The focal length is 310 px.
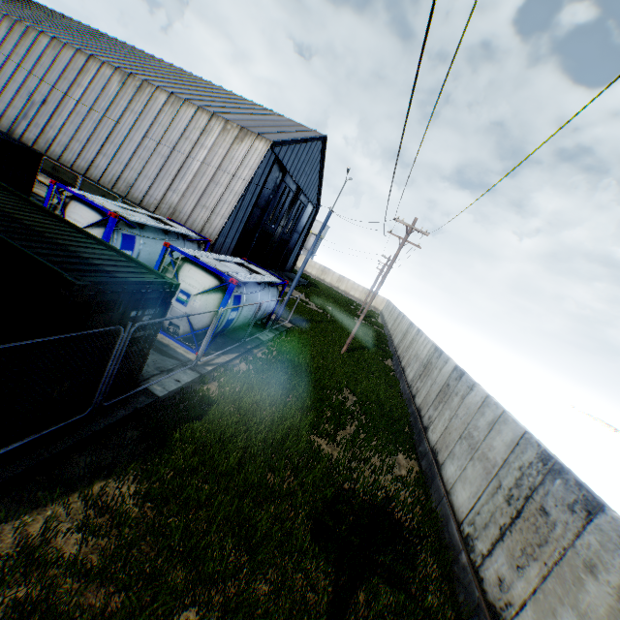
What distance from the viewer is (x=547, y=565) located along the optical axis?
5.17 meters

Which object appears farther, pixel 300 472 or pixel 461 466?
pixel 461 466

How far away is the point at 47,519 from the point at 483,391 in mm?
10825

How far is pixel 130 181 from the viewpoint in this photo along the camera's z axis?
84.3 ft

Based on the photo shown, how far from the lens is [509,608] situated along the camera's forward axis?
17.8ft

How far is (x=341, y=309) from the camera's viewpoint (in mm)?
40062

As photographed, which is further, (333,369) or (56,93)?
(56,93)

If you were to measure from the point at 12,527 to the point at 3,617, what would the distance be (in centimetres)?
136

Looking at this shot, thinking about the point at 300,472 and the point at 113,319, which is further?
the point at 300,472

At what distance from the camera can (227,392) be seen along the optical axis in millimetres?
9367

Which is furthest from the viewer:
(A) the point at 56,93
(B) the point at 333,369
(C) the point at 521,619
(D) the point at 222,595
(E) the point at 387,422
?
(A) the point at 56,93

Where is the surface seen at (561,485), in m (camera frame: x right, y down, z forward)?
(4.61, 3.22, 5.68)

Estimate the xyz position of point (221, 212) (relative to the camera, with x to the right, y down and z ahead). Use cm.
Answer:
(-705, -775, 2467)

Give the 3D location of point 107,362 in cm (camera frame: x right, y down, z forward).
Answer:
(-413, 107, 631)

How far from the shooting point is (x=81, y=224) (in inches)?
449

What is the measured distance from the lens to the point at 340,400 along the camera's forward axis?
13.1 metres

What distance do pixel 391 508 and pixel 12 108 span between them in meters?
41.6

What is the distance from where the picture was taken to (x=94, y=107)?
26.8 m

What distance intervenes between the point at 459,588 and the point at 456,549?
0.80 metres

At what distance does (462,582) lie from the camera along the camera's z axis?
21.8ft

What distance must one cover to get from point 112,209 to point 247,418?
31.6 ft

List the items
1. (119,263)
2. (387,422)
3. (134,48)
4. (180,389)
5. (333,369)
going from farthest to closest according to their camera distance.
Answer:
(134,48), (333,369), (387,422), (180,389), (119,263)

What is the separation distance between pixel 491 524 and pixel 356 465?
3.85 meters
